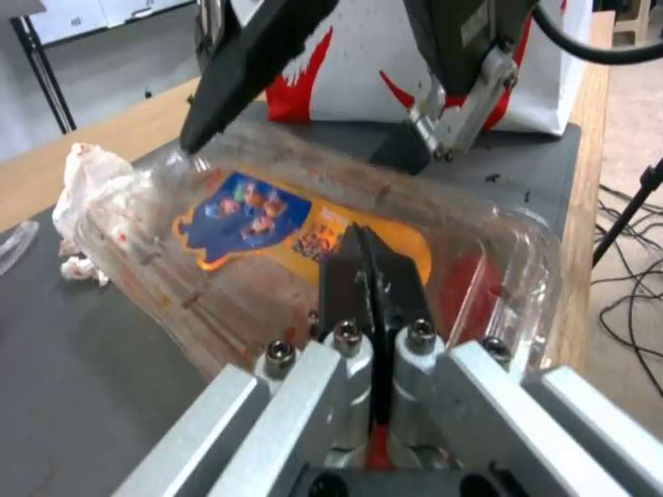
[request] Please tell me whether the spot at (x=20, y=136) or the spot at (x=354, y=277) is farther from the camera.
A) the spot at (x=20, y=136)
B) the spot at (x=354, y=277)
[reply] A)
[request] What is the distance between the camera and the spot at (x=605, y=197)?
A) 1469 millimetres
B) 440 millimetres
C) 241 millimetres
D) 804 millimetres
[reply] A)
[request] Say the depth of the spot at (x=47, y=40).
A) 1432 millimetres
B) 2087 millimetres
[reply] B)
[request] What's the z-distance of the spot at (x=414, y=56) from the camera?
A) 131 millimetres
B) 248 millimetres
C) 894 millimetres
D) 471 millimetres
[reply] B)
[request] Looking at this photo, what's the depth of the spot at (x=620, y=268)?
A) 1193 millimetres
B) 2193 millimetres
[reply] A)
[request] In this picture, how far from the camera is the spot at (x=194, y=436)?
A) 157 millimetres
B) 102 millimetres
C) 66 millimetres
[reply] C)
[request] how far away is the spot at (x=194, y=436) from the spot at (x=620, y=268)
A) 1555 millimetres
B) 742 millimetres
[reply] A)
